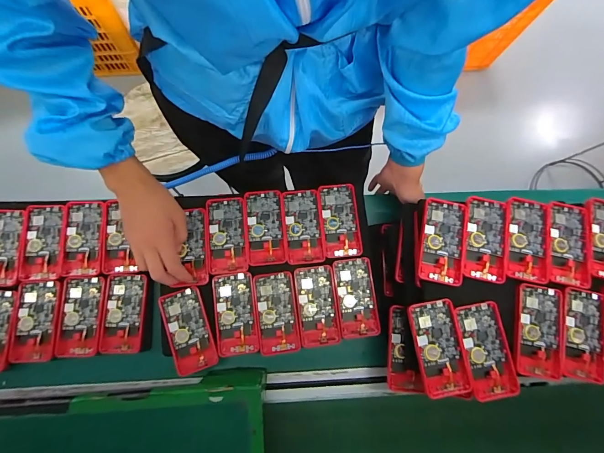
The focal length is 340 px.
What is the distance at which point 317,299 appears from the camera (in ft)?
1.75

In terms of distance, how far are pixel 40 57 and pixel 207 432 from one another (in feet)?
1.60

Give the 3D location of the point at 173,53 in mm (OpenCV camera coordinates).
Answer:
(-146, -197, 382)

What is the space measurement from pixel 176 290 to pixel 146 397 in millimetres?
149

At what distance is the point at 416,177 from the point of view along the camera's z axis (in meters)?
0.52

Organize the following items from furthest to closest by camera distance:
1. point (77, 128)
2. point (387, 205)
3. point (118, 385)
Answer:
point (387, 205) > point (118, 385) > point (77, 128)

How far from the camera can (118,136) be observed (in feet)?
1.36

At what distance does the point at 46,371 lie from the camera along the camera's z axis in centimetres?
52.7

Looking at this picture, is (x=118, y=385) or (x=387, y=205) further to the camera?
(x=387, y=205)

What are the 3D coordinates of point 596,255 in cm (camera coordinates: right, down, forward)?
(44.2, 4.4, 50.4)

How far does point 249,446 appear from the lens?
435 millimetres

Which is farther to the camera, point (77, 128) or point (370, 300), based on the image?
point (370, 300)

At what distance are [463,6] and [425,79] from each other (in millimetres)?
93

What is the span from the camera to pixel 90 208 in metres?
0.56

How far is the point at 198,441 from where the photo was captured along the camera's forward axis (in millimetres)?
457

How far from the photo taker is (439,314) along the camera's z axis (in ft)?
1.53

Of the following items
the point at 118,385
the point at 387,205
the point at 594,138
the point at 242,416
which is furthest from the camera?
the point at 594,138

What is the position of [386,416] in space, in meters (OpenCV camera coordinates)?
(0.181, 0.409, 0.721)

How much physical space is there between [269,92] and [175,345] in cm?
38.2

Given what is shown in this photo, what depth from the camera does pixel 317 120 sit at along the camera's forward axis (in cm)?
44.5

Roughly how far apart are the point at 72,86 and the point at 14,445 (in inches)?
18.53

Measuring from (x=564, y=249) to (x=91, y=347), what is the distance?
2.382 feet
